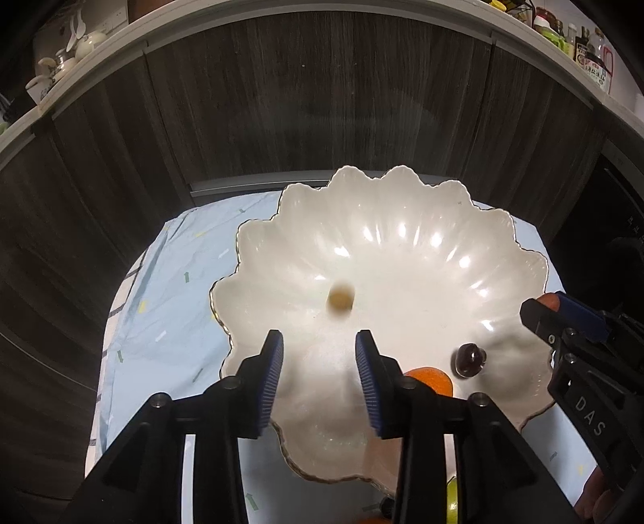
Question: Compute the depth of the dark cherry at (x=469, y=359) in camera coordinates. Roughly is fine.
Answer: approximately 16 cm

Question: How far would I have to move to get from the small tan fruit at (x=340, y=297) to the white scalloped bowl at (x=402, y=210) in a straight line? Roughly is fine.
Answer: approximately 11 cm

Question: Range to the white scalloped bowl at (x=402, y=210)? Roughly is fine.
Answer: approximately 25 cm

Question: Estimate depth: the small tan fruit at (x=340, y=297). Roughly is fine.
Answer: approximately 23 cm

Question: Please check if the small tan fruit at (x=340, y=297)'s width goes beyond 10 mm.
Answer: yes

